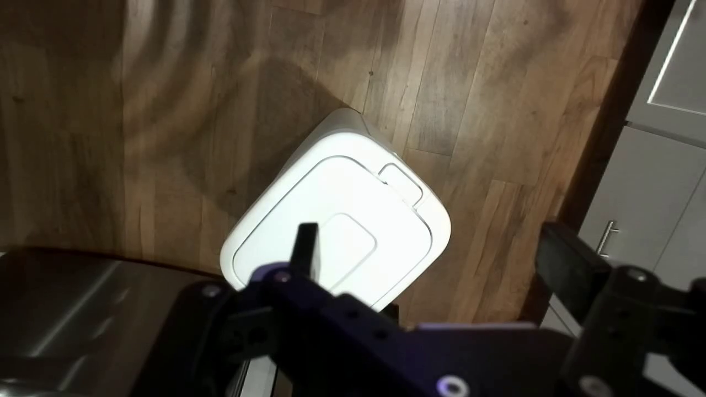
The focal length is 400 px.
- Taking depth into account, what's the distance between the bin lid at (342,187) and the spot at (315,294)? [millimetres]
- about 586 millimeters
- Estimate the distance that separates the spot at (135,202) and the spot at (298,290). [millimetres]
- about 1367 millimeters
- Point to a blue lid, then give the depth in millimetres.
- no blue lid in this image
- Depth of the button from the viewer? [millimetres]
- about 693 millimeters
